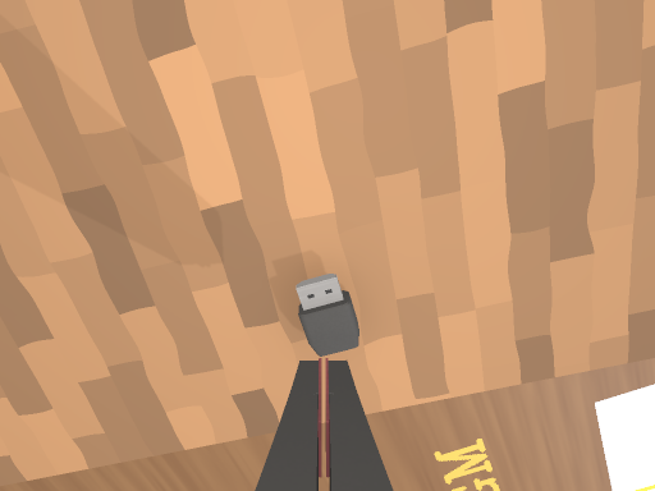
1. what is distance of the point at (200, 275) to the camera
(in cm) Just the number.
15.0
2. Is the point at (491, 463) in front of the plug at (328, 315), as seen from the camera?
no
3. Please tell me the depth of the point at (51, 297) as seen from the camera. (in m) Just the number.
0.151
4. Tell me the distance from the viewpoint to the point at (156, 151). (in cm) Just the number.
13.4
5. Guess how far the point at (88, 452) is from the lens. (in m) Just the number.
0.179
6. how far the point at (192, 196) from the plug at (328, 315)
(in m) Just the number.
0.059
